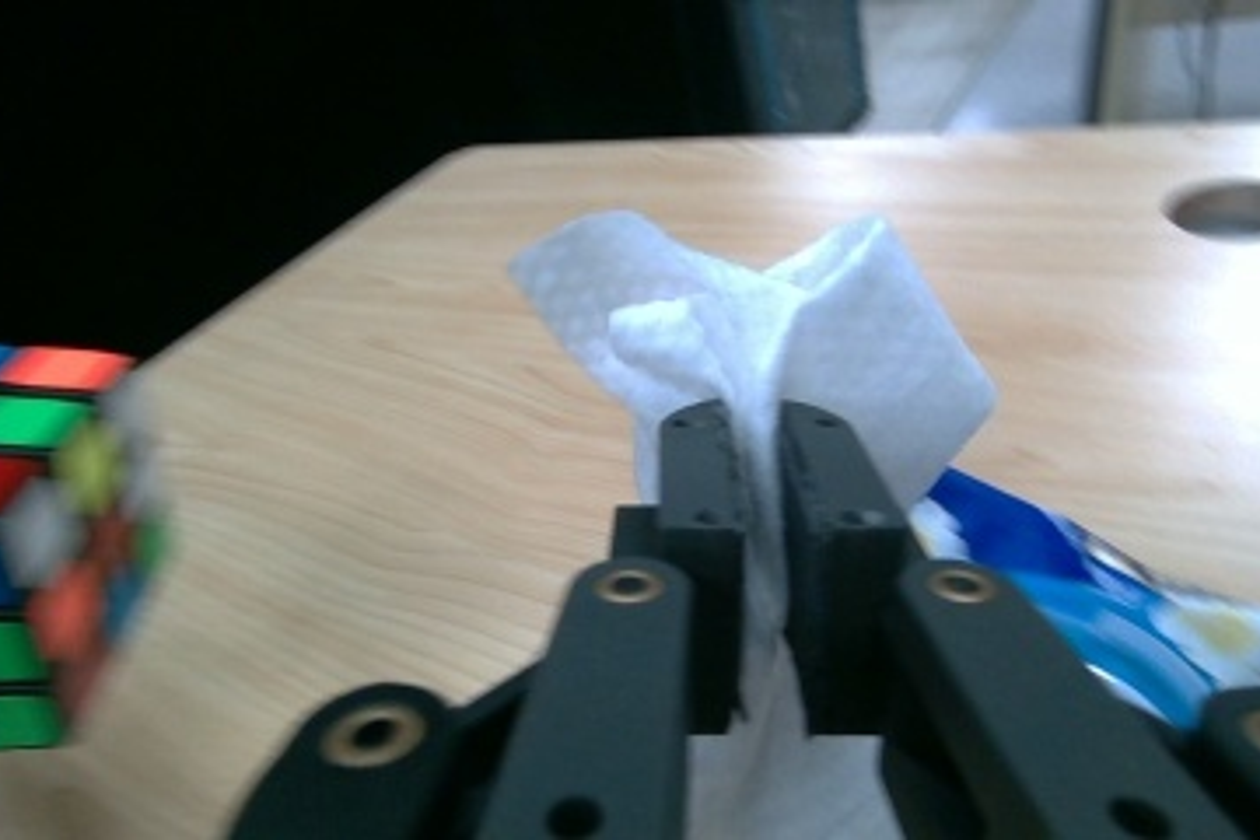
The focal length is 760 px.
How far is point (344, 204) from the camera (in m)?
1.170
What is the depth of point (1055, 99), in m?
1.829
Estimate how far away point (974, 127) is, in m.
1.830
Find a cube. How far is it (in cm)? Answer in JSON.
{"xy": [57, 505], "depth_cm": 13.6}
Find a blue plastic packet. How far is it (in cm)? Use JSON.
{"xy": [1177, 642], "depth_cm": 16.5}
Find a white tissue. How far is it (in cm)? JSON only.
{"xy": [827, 330], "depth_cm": 11.6}
